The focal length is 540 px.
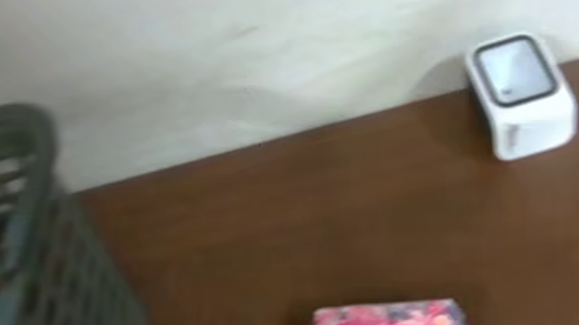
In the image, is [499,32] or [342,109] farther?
[342,109]

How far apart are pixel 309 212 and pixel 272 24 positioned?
0.224 m

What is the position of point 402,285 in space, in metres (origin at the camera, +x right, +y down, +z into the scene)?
(0.116, 0.126, 0.550)

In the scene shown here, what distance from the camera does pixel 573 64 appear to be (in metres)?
0.699

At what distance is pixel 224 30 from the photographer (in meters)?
0.628

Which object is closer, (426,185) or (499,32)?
(426,185)

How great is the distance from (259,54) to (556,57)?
38.4 cm

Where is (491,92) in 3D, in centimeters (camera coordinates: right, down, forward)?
(22.4, -7.7, 60.3)

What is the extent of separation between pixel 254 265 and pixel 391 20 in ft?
1.070

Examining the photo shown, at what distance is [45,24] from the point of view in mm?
599

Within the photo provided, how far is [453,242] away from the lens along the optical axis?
56.9cm

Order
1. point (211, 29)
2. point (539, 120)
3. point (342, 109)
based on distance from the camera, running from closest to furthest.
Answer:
point (539, 120)
point (211, 29)
point (342, 109)

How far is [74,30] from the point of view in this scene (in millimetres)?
609

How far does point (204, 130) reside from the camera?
28.72 inches

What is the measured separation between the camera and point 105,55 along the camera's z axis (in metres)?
0.635

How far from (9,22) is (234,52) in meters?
0.249

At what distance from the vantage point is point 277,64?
668mm

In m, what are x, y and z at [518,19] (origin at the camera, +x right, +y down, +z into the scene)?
(0.275, -0.172, 0.656)

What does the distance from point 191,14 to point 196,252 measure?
27.6cm

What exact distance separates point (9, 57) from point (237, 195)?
313 millimetres

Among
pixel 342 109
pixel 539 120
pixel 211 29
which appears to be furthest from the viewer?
pixel 342 109

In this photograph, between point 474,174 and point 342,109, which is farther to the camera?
point 342,109

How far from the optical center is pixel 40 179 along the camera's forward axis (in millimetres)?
362
